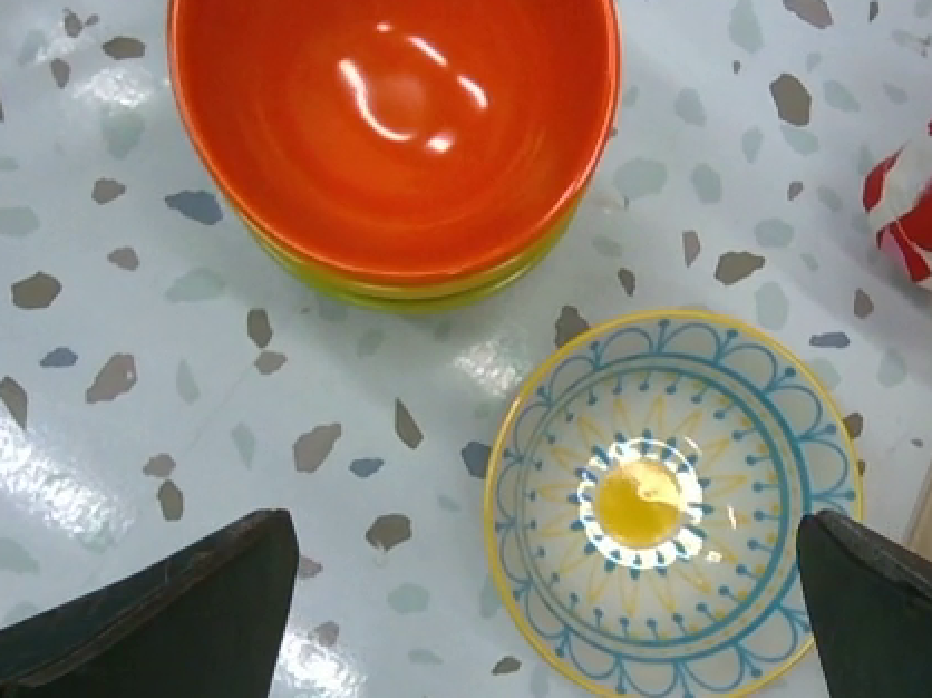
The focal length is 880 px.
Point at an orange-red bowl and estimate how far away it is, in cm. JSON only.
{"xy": [391, 45], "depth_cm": 24.3}
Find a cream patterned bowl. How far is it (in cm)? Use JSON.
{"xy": [663, 456], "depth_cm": 32.0}
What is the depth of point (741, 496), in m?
0.315
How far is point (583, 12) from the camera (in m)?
0.223
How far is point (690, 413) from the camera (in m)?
0.315
